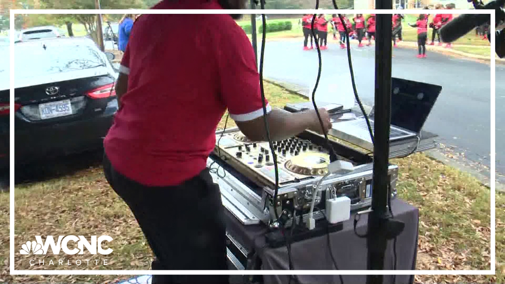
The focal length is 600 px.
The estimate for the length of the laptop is 0.41 m.
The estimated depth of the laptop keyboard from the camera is 2.23 m.
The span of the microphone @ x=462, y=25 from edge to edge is 0.05 m.
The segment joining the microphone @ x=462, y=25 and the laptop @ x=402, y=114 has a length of 0.63 m.
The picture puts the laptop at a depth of 2.23 m.
